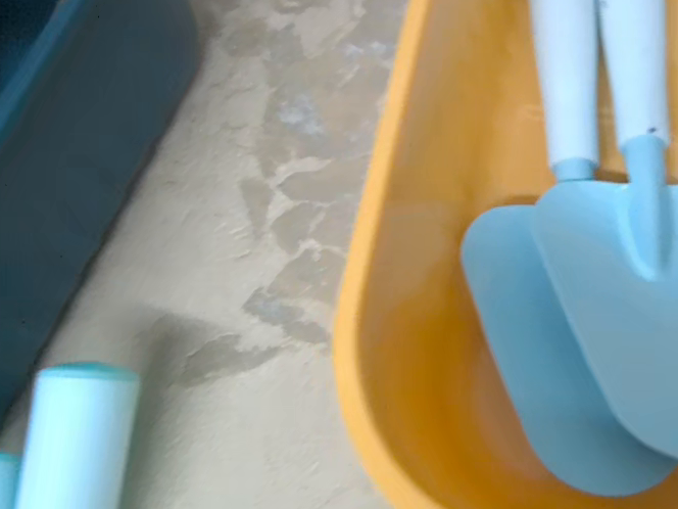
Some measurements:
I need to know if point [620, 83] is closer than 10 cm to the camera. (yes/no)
No.
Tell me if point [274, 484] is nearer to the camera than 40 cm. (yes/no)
Yes.
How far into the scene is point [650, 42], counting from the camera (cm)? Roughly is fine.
21 cm.
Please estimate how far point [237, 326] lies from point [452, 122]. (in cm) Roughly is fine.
10 cm.
